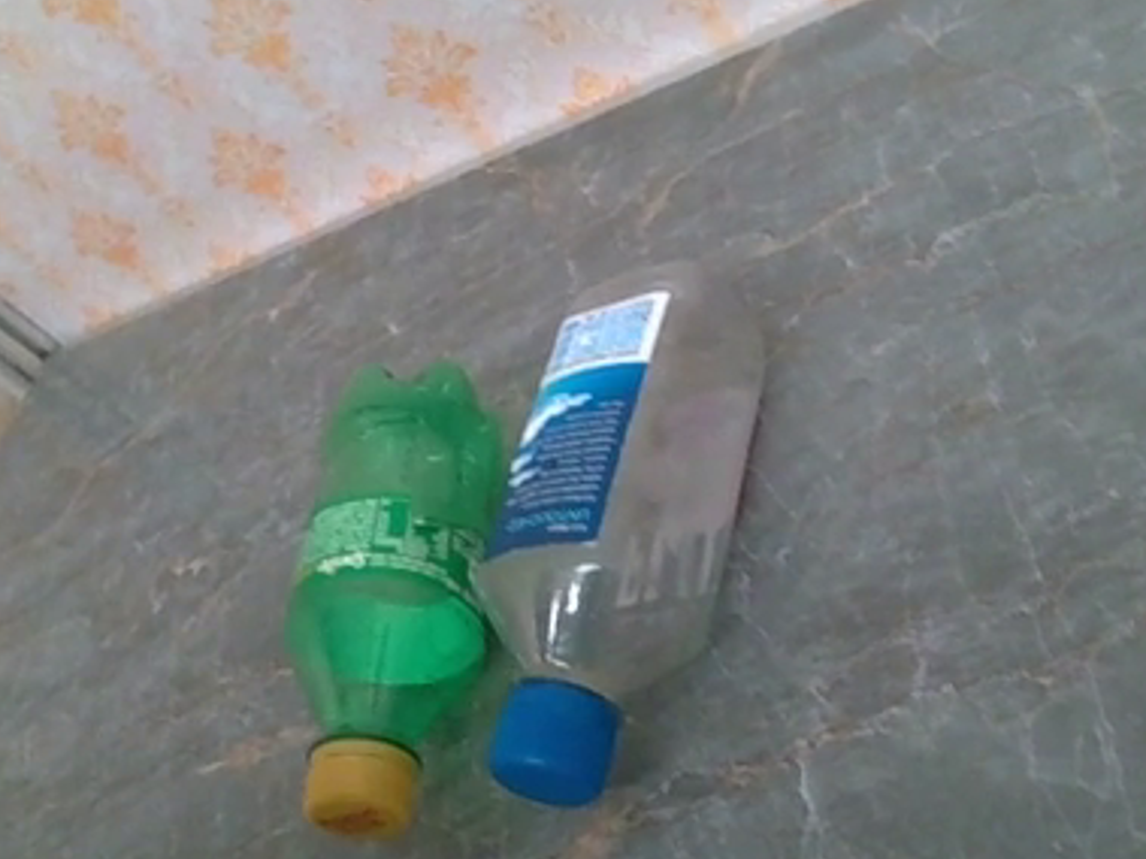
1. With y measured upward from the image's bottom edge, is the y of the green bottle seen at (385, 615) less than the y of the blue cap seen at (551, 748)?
No.
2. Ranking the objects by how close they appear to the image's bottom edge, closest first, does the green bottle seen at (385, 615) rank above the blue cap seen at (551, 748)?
No.
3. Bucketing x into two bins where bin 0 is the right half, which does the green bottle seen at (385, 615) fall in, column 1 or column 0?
Column 1.
